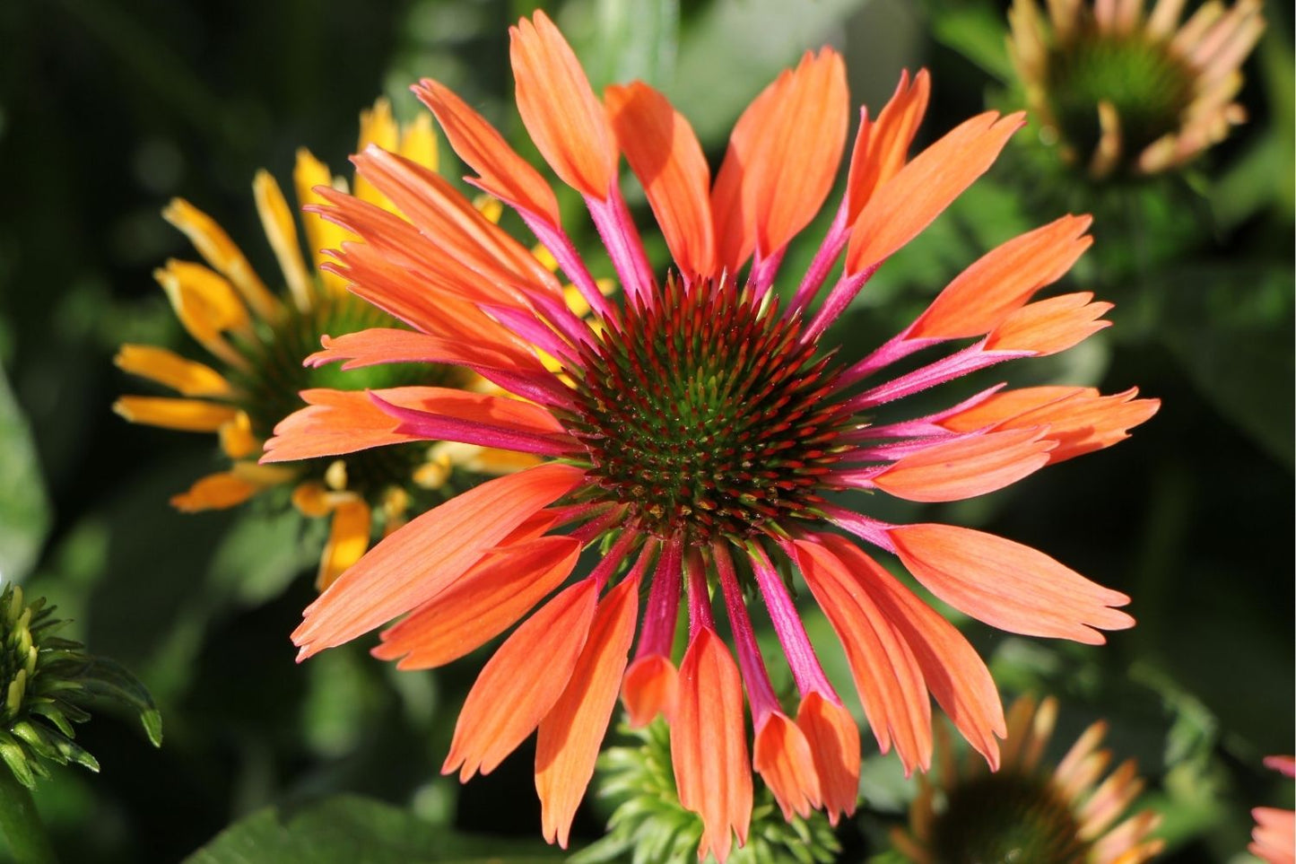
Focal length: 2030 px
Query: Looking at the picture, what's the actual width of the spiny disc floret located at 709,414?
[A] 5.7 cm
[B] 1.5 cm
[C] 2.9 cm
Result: [C]
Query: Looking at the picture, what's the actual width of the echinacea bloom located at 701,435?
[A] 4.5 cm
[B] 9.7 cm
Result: [B]
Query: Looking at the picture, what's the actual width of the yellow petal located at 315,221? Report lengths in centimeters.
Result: 0.6 cm
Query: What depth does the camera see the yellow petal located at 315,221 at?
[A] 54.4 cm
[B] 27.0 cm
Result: [B]
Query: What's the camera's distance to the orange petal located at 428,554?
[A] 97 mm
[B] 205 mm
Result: [B]
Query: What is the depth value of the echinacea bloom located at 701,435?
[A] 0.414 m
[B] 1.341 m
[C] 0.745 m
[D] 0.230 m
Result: [D]
